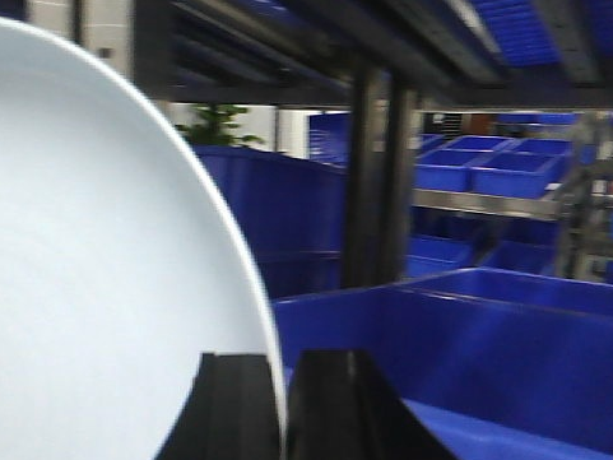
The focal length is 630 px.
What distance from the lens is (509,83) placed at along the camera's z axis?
103.7 cm

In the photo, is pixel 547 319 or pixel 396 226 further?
pixel 396 226

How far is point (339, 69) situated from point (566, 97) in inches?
14.00

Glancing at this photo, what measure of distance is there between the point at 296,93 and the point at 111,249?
105.0 cm

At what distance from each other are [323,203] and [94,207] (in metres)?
0.924

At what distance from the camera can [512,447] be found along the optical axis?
0.267 meters

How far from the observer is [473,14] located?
2.674 feet

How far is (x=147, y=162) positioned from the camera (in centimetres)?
15.3

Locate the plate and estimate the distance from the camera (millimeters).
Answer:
(37, 294), 162 millimeters

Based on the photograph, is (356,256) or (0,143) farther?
(356,256)

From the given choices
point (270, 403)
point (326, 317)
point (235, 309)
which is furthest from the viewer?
point (326, 317)

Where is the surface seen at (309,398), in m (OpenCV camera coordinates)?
(0.000, 0.027, 0.101)

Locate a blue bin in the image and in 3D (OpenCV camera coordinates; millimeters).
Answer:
(534, 358), at (242, 137, 691)

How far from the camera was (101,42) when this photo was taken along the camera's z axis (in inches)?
17.37

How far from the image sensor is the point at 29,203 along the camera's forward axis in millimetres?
162

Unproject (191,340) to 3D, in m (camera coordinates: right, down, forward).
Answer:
(-0.028, 0.027, 0.152)

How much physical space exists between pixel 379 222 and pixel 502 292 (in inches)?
9.08

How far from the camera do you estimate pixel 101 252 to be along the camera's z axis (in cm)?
15.8

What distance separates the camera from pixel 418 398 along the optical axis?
2.468ft
